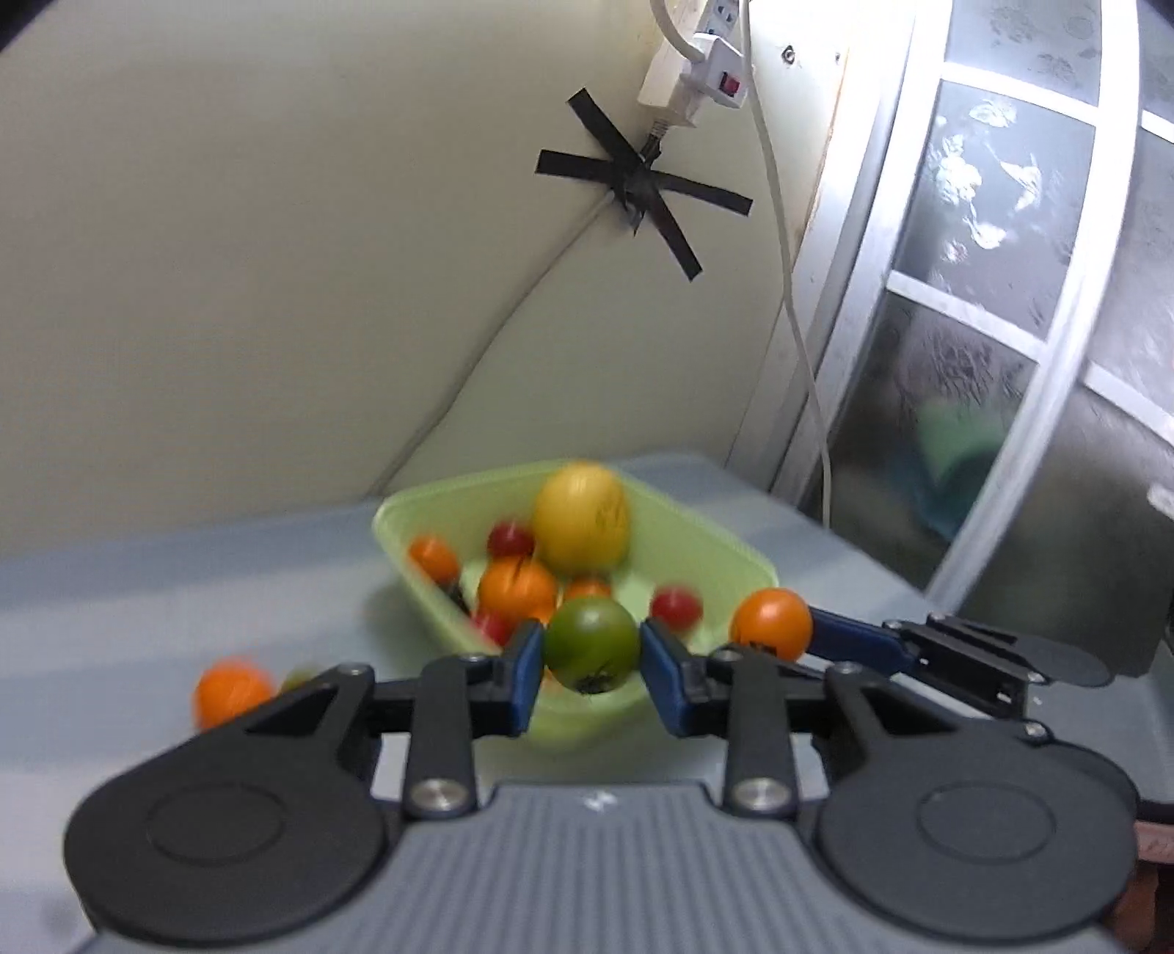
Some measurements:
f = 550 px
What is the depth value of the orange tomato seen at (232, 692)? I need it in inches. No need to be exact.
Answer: 7 in.
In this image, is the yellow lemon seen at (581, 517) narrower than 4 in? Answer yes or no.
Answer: Yes.
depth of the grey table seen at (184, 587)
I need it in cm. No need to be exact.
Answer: 25 cm.
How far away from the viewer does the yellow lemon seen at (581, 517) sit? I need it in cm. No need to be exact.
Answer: 31 cm.
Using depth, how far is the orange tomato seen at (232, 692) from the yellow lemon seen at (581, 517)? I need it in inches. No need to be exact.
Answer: 8 in.
